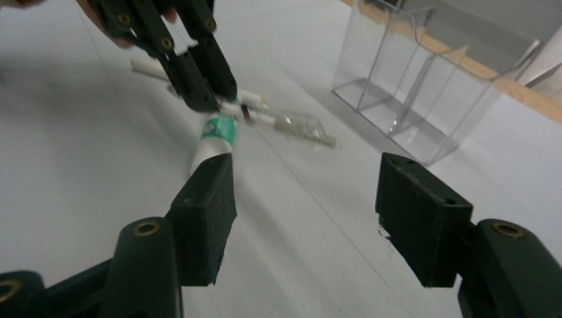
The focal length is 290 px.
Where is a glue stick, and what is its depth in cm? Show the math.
Position in the image: (215, 143)
Edges: (199, 140), (231, 151)
Span in the image = sqrt((231 - 199)^2 + (151 - 140)^2) = 34 px
True span ≈ 2.5 cm
Depth = focal length * true span / span in the image = 290 * 2.5 / 34 = 21.3 cm
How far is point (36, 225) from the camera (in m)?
0.175
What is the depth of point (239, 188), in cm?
21.0
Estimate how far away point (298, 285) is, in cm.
16.8
